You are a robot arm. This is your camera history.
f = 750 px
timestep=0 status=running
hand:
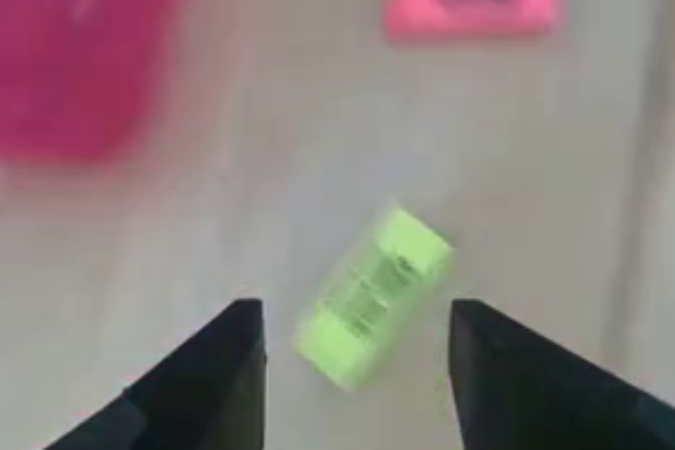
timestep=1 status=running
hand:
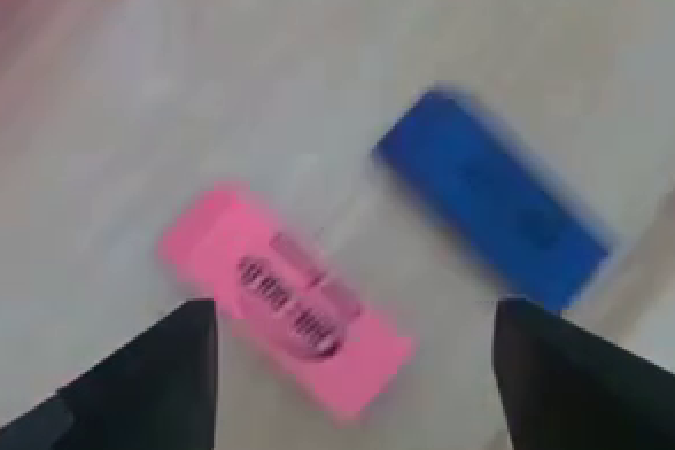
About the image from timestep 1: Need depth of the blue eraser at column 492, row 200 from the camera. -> 0.149 m
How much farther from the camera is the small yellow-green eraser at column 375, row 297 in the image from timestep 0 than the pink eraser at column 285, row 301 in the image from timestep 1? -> 0.061 m
